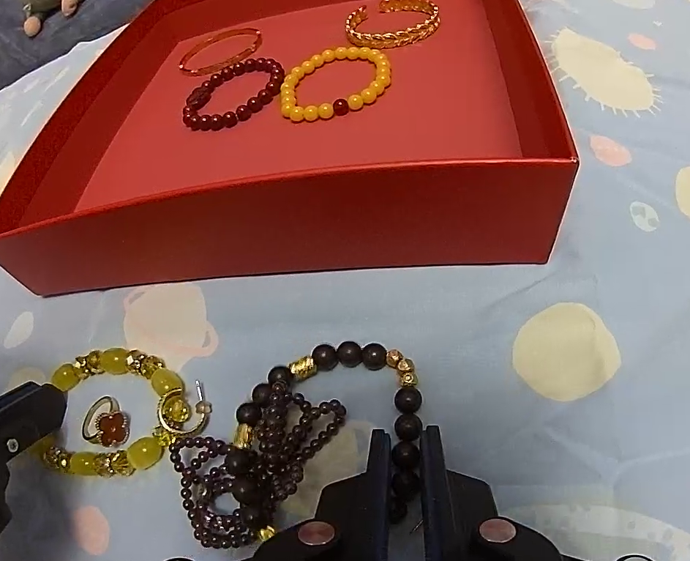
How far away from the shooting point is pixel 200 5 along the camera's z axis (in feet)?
0.954

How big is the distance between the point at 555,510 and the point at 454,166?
0.099 meters

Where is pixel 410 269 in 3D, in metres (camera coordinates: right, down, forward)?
(0.023, -0.004, 0.156)

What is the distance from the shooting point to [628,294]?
0.133 meters

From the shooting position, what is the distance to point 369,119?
204 mm

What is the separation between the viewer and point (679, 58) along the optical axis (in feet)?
0.662

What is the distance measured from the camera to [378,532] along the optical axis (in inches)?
2.86

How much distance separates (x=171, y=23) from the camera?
303mm

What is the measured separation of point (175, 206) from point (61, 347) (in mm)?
104

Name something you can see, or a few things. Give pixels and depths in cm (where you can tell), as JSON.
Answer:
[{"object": "red box", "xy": [286, 228], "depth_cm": 14.2}, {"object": "yellow bead bracelet", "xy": [110, 418]}, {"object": "purple bead string", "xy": [329, 418]}]

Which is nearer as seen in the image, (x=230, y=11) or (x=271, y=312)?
(x=271, y=312)

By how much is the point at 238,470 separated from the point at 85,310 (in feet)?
0.380

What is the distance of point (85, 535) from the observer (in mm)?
132

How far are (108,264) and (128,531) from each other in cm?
10.2

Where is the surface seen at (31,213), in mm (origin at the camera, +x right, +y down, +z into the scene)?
(-164, -39, 193)

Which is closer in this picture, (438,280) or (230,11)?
(438,280)

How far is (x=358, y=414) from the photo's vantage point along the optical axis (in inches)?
5.30

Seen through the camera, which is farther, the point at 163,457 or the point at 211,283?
the point at 211,283
